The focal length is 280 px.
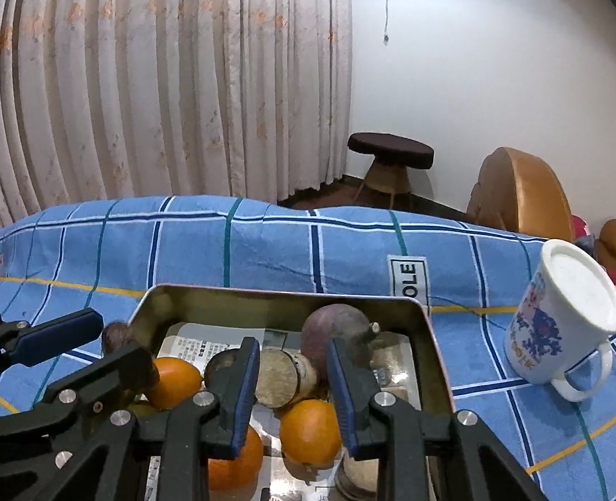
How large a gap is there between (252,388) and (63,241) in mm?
323

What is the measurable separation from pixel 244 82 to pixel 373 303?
4.627 feet

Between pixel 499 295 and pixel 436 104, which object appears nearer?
pixel 499 295

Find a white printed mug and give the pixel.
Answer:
[561, 319]

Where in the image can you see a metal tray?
(420, 319)

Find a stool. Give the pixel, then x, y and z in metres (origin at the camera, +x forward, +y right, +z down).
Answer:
[390,155], at (1.670, 0.532, -0.609)

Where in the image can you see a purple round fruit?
(335,331)

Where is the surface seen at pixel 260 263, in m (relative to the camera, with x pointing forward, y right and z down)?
(0.226, -0.038, 0.010)

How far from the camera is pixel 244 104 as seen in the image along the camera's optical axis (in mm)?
1272

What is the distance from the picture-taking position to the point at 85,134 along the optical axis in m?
0.673

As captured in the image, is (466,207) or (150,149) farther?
(466,207)

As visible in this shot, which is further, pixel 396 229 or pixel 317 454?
pixel 396 229

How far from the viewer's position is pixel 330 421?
0.123 metres

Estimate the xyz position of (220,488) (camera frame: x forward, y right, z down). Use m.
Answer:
(0.093, -0.041, 0.114)

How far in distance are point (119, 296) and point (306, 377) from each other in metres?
0.200

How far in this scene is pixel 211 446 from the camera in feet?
0.191

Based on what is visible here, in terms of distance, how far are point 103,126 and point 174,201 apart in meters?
0.900

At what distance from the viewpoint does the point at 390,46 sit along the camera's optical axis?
1719 millimetres

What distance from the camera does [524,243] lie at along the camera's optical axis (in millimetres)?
240

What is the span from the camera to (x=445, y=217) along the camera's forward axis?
6.616 ft

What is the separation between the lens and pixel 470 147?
181.6 centimetres
